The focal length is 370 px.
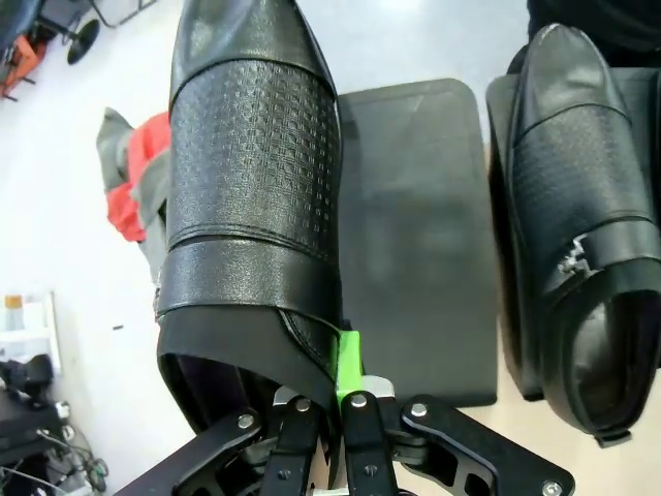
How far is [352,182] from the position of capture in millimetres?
270

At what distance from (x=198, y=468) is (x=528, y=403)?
34.5 cm

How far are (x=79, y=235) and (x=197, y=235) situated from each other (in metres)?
2.136

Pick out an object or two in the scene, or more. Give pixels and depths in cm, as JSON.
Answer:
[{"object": "held shoe", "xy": [253, 176], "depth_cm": 11.7}]

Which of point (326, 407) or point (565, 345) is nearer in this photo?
point (326, 407)

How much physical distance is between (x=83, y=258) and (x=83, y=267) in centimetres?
4.5

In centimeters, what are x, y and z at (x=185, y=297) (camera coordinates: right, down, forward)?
(-4.5, 1.3, 10.8)

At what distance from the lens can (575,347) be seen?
17.7cm

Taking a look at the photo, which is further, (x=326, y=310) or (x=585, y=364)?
(x=585, y=364)

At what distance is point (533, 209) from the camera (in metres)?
0.208

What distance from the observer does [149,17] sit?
1680 millimetres

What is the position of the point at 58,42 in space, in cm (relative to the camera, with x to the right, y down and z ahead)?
(-213.2, -164.2, 199.2)

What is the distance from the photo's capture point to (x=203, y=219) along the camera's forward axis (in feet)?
0.372

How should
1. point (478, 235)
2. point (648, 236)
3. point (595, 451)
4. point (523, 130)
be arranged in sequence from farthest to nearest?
point (595, 451) > point (478, 235) > point (523, 130) > point (648, 236)

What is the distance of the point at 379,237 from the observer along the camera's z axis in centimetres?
27.5

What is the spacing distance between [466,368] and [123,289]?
1.770 m

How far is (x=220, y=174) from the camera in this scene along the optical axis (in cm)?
11.6

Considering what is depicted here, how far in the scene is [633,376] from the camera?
180 millimetres
